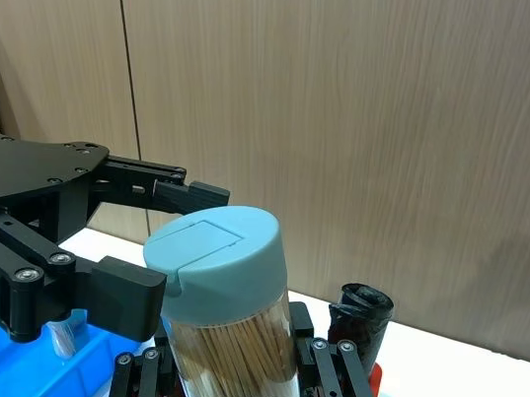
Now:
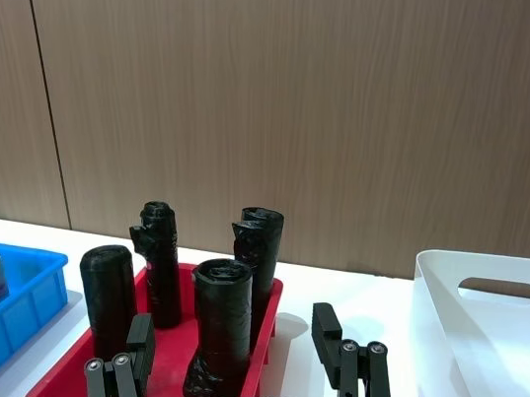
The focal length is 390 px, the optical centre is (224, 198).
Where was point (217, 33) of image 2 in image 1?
[322, 58]
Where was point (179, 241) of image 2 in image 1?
hidden
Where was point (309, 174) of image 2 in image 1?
[420, 226]
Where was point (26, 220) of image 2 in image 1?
[109, 231]
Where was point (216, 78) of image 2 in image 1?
[317, 108]
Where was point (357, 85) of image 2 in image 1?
[499, 129]
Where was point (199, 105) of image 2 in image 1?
[294, 137]
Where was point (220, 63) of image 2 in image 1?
[323, 92]
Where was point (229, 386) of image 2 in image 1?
out of view
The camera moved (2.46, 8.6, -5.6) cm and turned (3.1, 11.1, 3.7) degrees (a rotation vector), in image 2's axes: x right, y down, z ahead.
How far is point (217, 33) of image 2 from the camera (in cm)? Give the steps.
Same point in image 1: (322, 58)
Lens distortion: small
With the camera's turn undone = (322, 58) rotated by (-3.1, -11.1, -3.7) degrees = (235, 81)
Shift in y = 81 - 33 = 48 px
Pixels from centre = 81 - 198 = -117 px
Depth = (focal length * move down - pixels from centre * move ahead) / shift = (390 * 8.6 - (-117) * (-5.6)) / 48 = (3354 - 655.2) / 48 = 2698.8 / 48 = 56.2 cm
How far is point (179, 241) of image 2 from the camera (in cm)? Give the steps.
Same point in image 1: hidden, so can't triangulate
Depth ≈ 70.5 cm
